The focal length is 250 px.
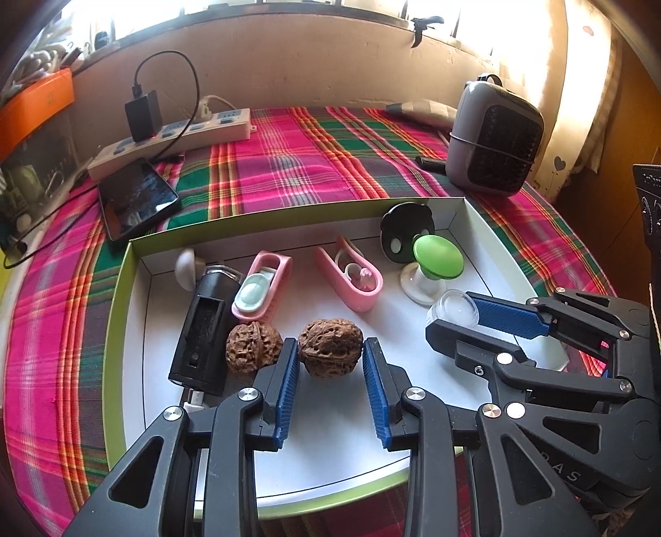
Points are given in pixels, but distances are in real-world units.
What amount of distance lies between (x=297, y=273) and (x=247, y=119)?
24.6cm

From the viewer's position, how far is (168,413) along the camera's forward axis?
0.061 meters

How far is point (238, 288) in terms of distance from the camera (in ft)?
0.419

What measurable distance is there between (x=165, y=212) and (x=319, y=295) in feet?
0.500

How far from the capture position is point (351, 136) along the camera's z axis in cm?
31.0

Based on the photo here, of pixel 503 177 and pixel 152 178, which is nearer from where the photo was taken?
pixel 152 178

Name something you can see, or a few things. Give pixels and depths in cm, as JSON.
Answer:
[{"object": "white tray", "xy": [136, 331], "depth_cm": 11.4}, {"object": "walnut", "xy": [330, 346], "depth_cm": 10.7}]

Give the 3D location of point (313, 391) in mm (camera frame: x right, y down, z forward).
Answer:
(-8, 55, 118)

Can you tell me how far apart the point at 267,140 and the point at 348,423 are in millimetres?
312

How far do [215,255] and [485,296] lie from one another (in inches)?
6.51

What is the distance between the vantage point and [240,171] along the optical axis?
22.7cm

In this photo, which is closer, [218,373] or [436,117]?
[218,373]

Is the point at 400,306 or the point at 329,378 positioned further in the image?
the point at 400,306

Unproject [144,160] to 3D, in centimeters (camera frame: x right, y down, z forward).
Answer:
(-23.1, -14.9, 22.8)

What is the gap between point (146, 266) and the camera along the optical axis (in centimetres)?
13.7

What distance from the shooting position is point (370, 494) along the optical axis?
0.208 ft

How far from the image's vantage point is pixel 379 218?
0.554 feet

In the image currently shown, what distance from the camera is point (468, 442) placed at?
0.061 m
